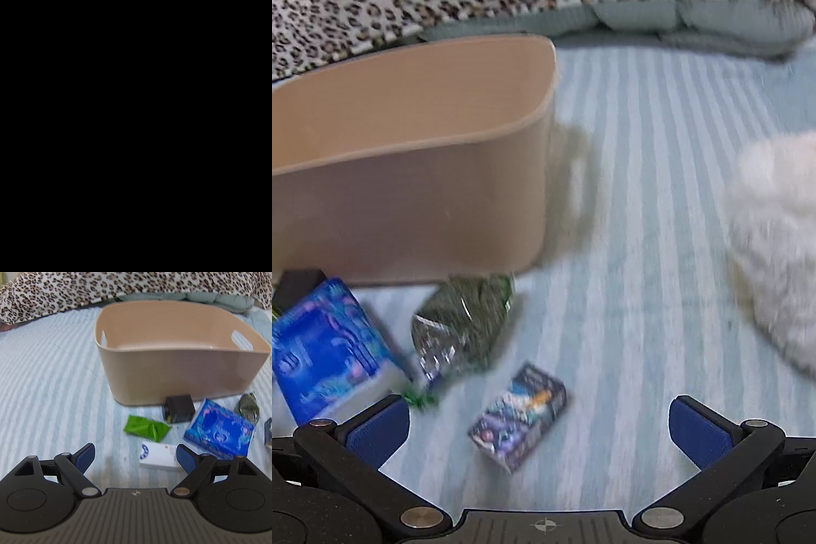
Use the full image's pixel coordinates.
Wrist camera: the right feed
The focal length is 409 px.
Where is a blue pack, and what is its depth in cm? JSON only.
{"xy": [328, 352], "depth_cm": 20.3}
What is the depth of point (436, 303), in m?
0.228
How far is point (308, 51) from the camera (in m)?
0.547
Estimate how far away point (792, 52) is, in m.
0.504
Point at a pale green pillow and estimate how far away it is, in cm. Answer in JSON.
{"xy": [684, 14], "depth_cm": 50.8}
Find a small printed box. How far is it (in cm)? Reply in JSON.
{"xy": [520, 426], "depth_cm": 18.8}
